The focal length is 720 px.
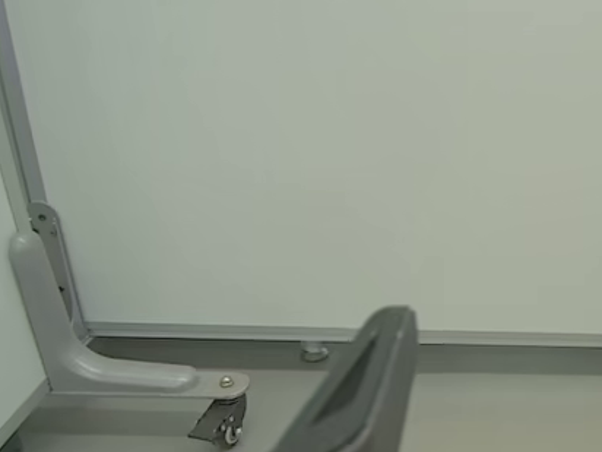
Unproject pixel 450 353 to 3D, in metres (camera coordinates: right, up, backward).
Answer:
(0.208, -0.181, -1.017)

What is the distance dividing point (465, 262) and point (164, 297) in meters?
0.382

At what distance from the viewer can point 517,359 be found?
0.982 metres

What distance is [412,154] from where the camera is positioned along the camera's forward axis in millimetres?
850

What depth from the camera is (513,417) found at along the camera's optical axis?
2.864 feet

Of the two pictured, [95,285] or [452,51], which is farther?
[95,285]

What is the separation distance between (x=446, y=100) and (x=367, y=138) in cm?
10.1

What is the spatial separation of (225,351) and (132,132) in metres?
0.316

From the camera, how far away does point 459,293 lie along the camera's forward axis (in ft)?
2.979

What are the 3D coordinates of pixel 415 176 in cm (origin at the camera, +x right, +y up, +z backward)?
(13.3, 6.1, -86.0)

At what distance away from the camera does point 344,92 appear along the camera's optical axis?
0.840 m

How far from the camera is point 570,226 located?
0.841 meters

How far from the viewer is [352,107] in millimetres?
844

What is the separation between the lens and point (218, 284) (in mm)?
970

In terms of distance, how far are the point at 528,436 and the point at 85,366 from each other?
1.686 feet

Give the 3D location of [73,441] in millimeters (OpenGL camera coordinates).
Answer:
(-261, -256, -943)

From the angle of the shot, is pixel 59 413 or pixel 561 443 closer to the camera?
pixel 561 443

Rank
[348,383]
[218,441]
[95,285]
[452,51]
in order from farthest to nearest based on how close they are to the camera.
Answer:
1. [95,285]
2. [218,441]
3. [452,51]
4. [348,383]

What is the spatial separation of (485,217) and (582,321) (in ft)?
0.649

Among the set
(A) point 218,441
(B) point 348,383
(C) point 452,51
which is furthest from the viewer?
(A) point 218,441

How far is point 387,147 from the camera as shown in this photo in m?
0.853

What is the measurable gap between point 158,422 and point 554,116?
23.10 inches

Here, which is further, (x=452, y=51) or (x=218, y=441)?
(x=218, y=441)
